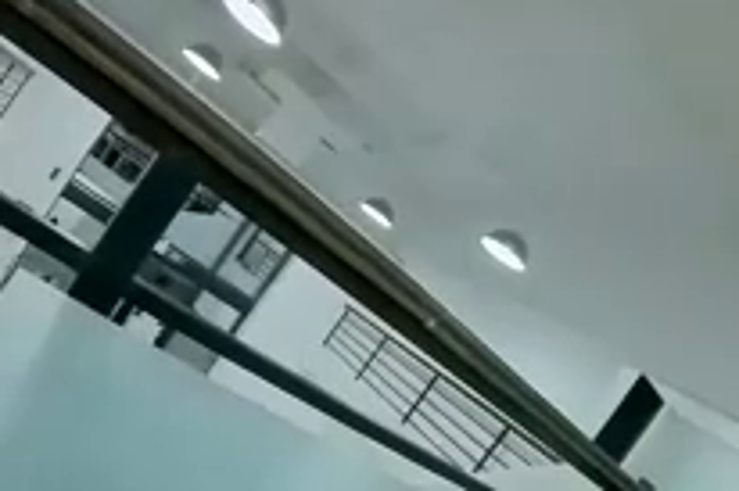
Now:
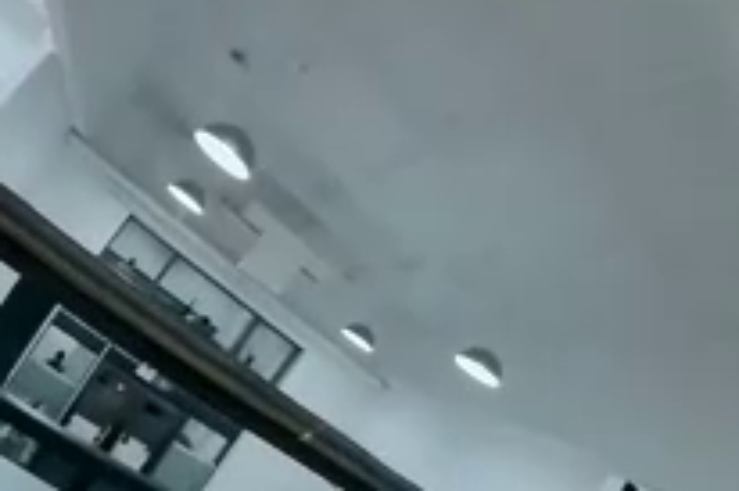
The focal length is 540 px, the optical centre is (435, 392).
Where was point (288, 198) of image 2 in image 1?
[310, 65]
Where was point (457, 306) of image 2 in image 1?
[485, 185]
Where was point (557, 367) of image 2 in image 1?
[583, 256]
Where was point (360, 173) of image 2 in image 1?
[394, 42]
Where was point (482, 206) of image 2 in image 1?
[523, 85]
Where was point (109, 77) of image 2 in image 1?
out of view
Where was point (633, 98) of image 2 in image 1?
out of view
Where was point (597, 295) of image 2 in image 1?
[633, 187]
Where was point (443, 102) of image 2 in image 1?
out of view
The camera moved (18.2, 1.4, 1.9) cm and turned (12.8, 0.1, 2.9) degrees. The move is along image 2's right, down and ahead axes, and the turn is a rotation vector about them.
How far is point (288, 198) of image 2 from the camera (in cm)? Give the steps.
Same point in image 1: (310, 65)
Lens distortion: too large to triangulate
Depth by eye ~ 517.1 cm
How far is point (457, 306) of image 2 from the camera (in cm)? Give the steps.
Same point in image 1: (485, 185)
Lens distortion: too large to triangulate
Depth by eye ~ 525.2 cm
